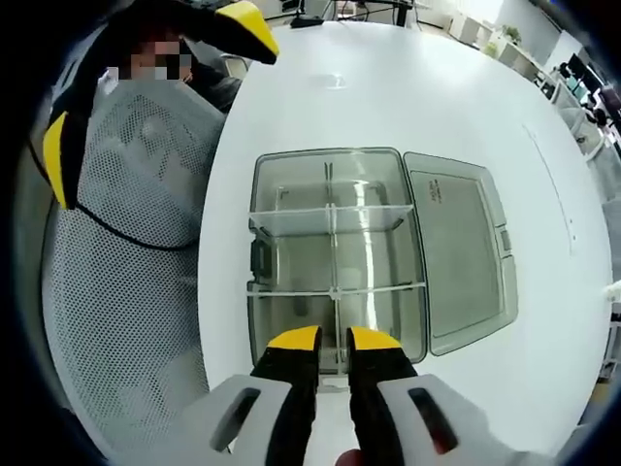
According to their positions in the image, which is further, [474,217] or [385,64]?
[385,64]

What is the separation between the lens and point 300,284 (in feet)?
0.556

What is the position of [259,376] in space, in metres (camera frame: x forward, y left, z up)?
(0.062, 0.025, -0.053)

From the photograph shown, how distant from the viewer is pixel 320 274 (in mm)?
171

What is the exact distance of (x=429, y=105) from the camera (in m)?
0.229

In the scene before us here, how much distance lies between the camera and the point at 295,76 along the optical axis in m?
0.255

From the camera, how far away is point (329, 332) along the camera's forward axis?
6.19 inches

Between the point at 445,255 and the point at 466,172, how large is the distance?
96 mm

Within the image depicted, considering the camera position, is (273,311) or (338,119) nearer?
(273,311)

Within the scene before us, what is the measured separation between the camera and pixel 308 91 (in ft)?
0.785

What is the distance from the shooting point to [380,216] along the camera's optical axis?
145 mm

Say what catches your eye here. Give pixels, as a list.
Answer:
- grey mesh chair (126, 243)
- clear grey plastic compartment box (335, 267)

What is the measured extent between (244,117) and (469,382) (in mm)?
420

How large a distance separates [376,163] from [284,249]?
11.0 cm

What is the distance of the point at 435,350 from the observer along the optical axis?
0.116 metres

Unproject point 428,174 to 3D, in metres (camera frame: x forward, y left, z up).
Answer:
(0.165, -0.093, 0.057)

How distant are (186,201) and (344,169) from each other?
188 millimetres

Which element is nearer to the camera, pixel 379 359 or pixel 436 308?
pixel 379 359
